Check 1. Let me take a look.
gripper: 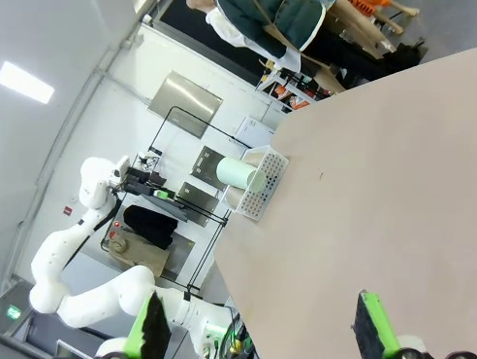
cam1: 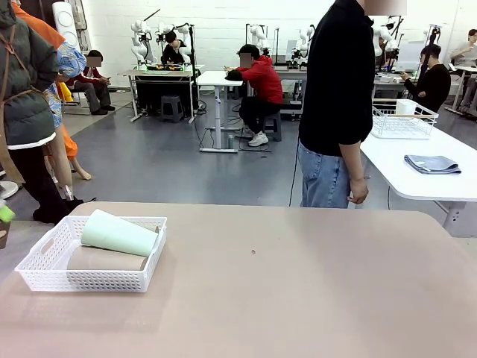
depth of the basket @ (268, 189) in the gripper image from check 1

0.98 m.

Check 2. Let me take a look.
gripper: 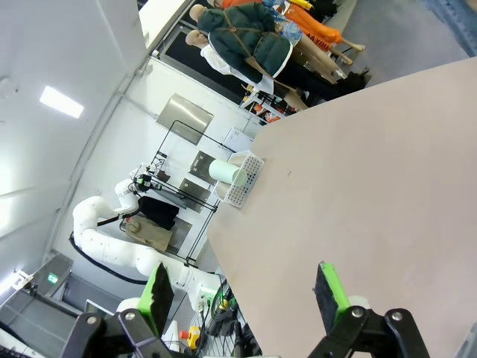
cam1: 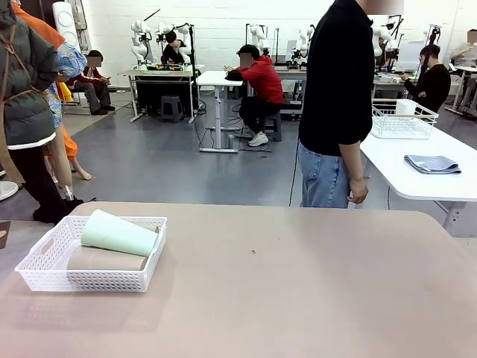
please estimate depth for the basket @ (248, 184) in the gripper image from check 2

0.97 m.

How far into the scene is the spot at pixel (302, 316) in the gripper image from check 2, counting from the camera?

0.40 m.

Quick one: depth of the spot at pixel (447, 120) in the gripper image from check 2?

0.30 m.

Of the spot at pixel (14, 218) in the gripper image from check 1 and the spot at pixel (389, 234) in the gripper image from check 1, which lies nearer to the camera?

The spot at pixel (389, 234) in the gripper image from check 1.

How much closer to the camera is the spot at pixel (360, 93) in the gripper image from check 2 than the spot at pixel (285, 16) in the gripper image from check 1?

1.35 m.

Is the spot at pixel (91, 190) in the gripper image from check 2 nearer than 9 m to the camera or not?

Yes.

